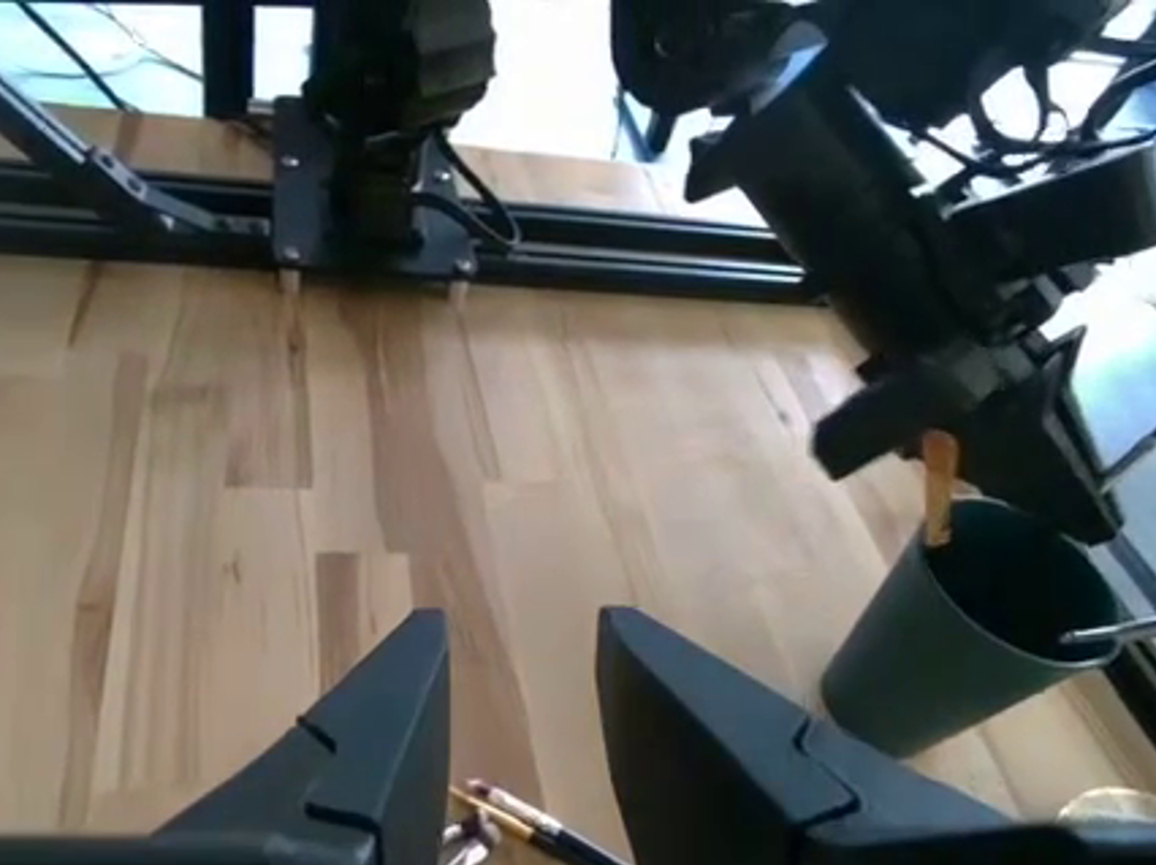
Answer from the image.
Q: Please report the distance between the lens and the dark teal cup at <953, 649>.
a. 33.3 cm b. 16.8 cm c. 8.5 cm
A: a
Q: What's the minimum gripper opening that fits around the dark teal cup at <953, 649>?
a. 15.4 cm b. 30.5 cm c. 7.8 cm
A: c
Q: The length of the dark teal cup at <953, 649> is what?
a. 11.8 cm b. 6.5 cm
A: a
